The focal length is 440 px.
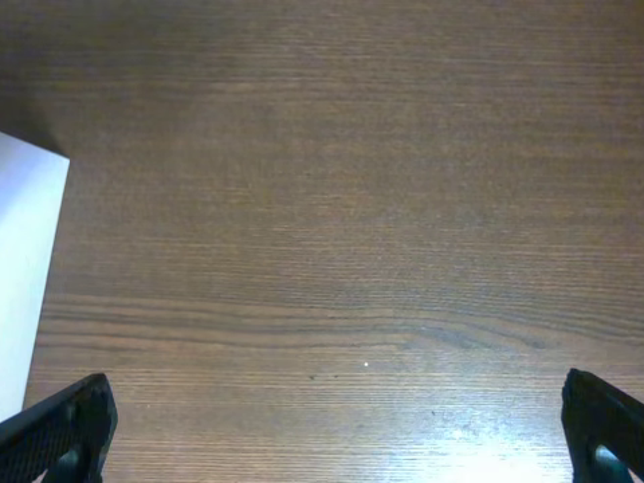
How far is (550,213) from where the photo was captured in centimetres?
30.3

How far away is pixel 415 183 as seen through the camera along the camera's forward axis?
0.303 meters

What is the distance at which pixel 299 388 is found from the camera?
29.7 cm

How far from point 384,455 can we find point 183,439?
13.7 cm

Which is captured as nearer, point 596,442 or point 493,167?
point 596,442

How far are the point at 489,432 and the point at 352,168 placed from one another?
205 millimetres

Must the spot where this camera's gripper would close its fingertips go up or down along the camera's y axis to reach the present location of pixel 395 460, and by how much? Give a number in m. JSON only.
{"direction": "down", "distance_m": 0.115}

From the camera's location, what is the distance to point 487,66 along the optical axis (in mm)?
306

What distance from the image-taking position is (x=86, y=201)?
29.9 cm

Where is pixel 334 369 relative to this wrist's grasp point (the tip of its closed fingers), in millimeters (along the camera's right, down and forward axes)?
(9, 53, 203)

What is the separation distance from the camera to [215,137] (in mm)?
302

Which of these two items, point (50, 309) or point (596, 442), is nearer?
point (596, 442)

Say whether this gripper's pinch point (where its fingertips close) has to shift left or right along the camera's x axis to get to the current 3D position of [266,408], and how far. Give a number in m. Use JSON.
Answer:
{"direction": "left", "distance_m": 0.038}

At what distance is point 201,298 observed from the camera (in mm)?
298

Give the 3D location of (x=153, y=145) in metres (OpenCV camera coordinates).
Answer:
(-0.117, -0.067, 0.301)

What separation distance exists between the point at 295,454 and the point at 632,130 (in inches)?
12.90

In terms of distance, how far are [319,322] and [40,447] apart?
0.232 m

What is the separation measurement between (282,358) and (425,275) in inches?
4.48

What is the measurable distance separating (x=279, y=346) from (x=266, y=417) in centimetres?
4.9

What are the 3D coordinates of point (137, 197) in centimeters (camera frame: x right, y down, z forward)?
(-12.7, -3.0, 30.0)

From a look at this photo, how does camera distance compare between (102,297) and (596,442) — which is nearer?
(596,442)

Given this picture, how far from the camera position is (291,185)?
0.301 meters

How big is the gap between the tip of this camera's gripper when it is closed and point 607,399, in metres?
0.055

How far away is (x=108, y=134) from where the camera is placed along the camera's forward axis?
0.301m

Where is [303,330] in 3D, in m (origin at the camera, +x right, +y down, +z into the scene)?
(-0.012, 0.061, 0.298)
